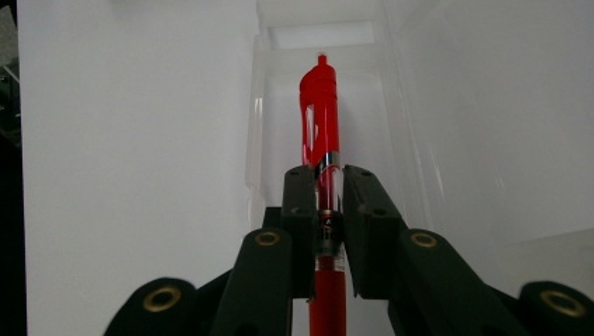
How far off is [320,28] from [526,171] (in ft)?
0.454

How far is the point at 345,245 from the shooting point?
0.286 ft

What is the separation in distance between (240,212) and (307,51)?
0.346ft

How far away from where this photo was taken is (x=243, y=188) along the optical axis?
15.1 cm

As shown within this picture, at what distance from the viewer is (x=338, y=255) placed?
0.284 ft

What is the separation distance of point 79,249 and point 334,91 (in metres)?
0.140

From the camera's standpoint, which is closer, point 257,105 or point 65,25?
point 257,105

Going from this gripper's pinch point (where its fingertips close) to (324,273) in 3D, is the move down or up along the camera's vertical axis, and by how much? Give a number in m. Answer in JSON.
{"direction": "down", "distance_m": 0.023}

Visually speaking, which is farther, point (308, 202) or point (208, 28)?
point (208, 28)

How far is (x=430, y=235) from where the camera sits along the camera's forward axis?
69 millimetres

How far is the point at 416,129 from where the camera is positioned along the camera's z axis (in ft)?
0.514

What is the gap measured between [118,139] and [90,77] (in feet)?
0.182

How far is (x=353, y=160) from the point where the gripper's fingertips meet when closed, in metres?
0.046

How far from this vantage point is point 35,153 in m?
0.170

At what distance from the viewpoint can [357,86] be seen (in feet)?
0.561

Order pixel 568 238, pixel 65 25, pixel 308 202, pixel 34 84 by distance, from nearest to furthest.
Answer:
pixel 308 202
pixel 568 238
pixel 34 84
pixel 65 25

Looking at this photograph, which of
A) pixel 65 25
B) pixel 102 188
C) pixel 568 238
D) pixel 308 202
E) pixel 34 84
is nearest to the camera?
pixel 308 202

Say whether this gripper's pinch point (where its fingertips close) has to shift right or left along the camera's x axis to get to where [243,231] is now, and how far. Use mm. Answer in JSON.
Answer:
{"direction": "left", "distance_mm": 34}

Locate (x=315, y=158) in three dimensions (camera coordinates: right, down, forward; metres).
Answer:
(0.006, -0.003, 0.097)

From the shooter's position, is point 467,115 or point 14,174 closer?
point 467,115

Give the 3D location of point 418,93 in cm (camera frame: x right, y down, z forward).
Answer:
(6.6, -4.1, 16.6)

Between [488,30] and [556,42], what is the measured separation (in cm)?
3.6

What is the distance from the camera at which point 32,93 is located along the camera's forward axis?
0.620 ft

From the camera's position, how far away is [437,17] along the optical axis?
18.8 centimetres

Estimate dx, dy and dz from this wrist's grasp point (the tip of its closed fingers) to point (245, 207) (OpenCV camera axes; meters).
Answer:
(-0.033, 0.013, 0.034)

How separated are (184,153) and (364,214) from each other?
0.392 feet

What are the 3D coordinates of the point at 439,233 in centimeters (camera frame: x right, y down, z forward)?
(6.3, 2.9, 13.4)
